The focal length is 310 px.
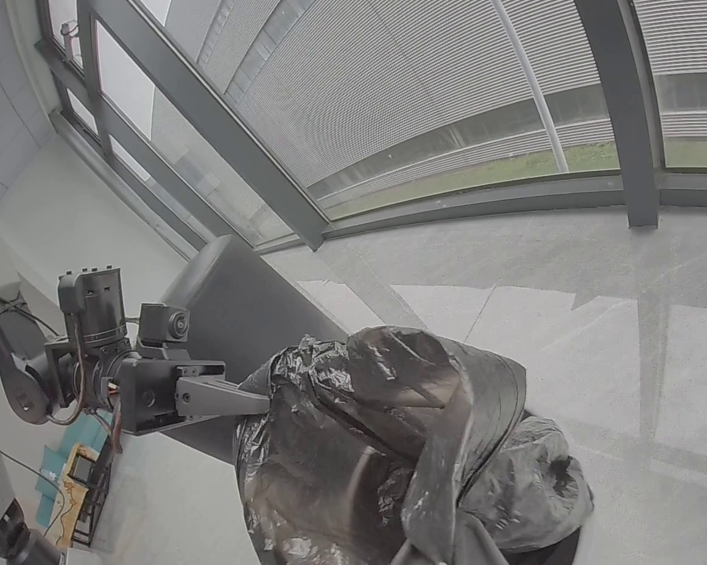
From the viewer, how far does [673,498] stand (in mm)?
189

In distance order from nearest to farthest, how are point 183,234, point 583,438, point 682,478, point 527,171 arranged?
point 682,478 < point 583,438 < point 527,171 < point 183,234

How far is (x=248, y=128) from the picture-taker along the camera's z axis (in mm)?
1471

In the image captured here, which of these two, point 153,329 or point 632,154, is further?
point 632,154

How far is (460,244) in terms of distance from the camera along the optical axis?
0.87 meters

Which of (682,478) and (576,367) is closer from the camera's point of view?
(682,478)

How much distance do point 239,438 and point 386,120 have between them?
98.3 centimetres

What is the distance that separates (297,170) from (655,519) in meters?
1.66

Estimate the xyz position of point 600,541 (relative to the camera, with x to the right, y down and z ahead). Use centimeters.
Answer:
(28.9, 31.4, 22.0)

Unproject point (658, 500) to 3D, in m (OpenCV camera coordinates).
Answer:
(0.360, 0.255, 0.201)

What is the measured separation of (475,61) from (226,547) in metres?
1.40

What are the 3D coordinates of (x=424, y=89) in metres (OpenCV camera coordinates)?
(0.159, -0.524, 0.792)

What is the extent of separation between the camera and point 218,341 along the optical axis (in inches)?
15.79

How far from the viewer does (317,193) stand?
1567 mm

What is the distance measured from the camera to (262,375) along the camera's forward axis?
236mm

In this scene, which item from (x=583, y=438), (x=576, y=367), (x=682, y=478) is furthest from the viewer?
(x=576, y=367)

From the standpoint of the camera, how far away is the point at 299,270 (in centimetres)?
170.5

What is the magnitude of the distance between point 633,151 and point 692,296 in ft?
0.93

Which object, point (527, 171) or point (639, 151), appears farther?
point (527, 171)

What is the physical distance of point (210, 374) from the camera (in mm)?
268

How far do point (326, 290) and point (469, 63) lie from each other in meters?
0.91

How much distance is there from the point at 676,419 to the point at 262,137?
170.8cm

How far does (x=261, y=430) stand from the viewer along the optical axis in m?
0.20
